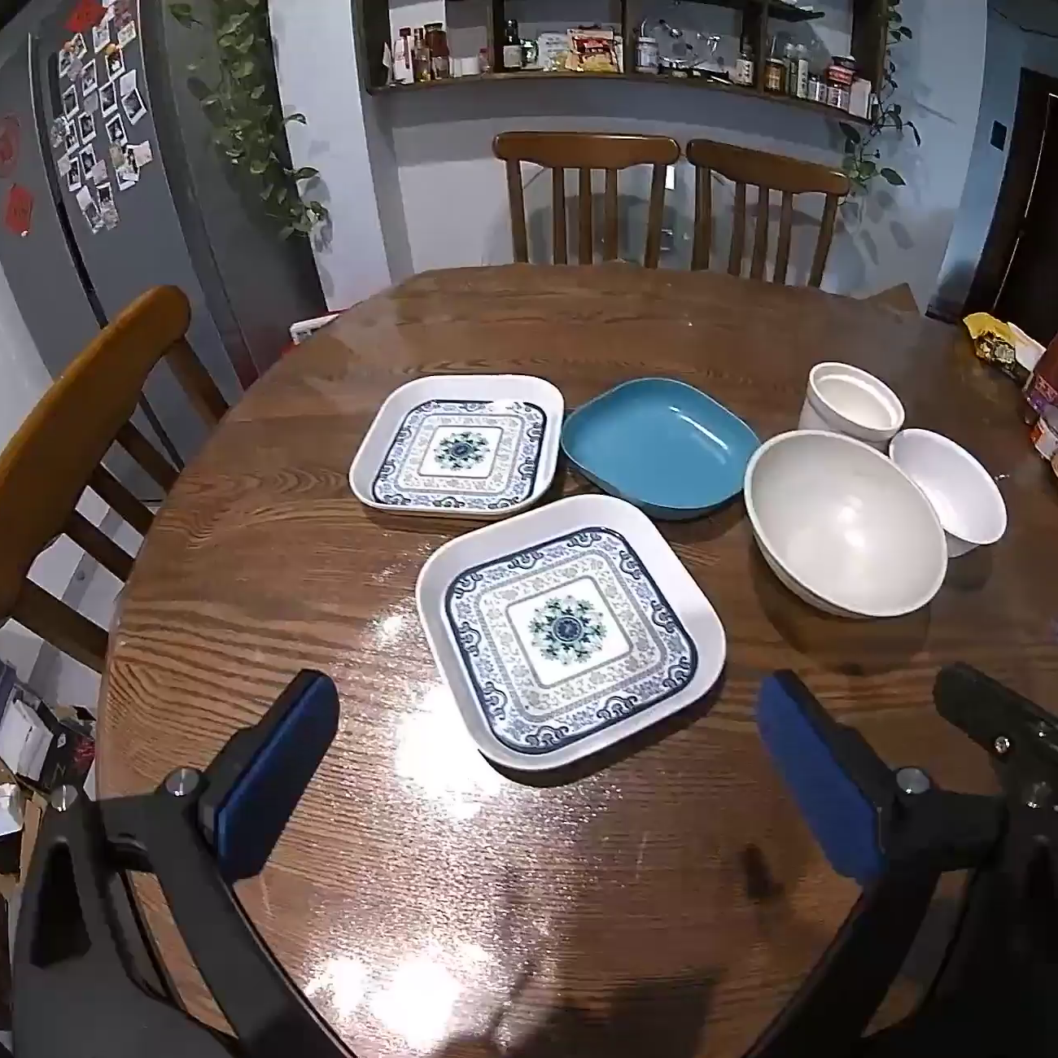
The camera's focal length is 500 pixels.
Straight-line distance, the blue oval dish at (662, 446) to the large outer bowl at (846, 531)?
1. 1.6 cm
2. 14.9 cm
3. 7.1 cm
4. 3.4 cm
2
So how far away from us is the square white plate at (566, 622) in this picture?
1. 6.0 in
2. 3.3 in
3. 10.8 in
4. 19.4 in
3
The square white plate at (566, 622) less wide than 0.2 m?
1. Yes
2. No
1
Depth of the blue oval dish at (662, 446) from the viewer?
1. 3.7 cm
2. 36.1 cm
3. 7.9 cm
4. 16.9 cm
2
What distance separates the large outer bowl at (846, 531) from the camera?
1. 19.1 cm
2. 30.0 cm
2
